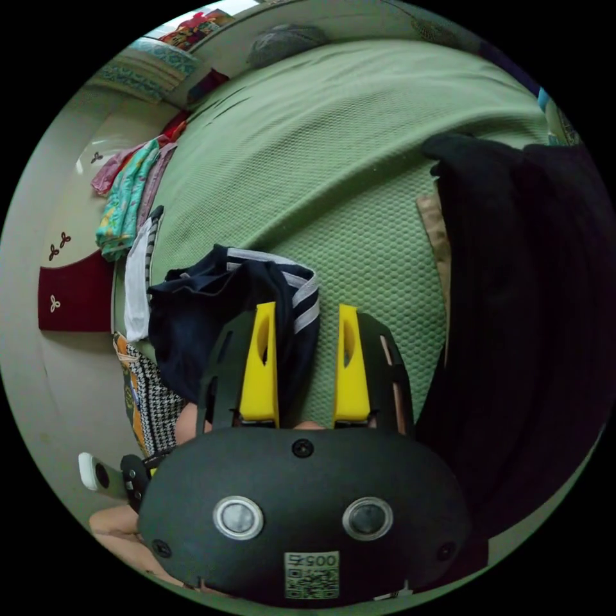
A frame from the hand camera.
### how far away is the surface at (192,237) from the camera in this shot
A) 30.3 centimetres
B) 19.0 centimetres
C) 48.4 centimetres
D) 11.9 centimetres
A

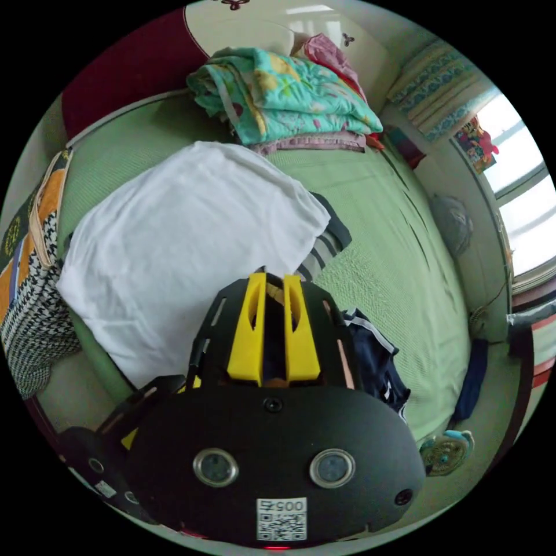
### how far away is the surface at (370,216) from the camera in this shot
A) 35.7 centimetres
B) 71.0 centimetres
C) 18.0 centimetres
A

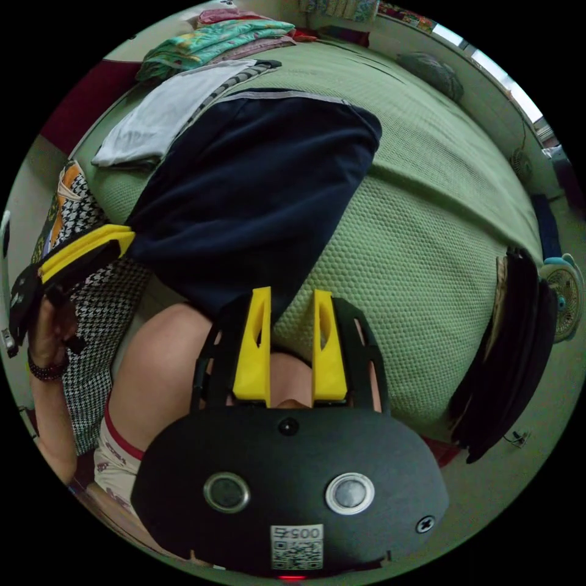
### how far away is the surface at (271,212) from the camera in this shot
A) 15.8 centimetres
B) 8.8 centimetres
A

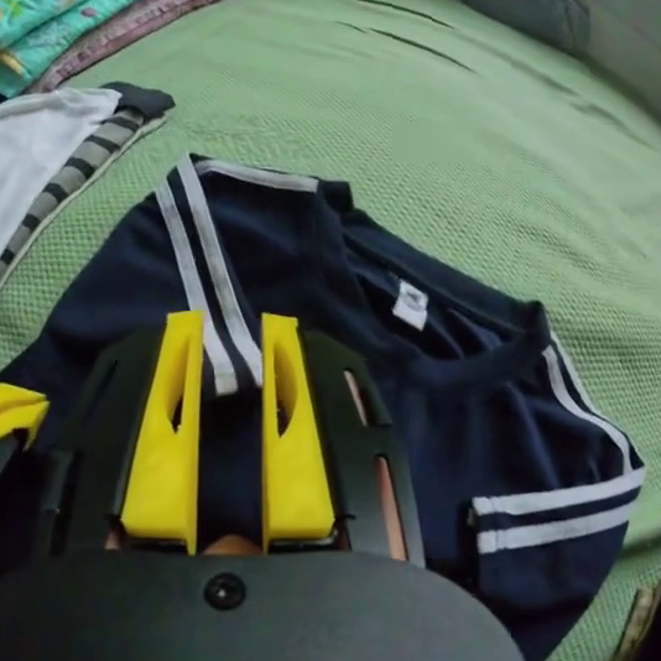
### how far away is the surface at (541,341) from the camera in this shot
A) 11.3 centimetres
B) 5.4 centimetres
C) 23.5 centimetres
C

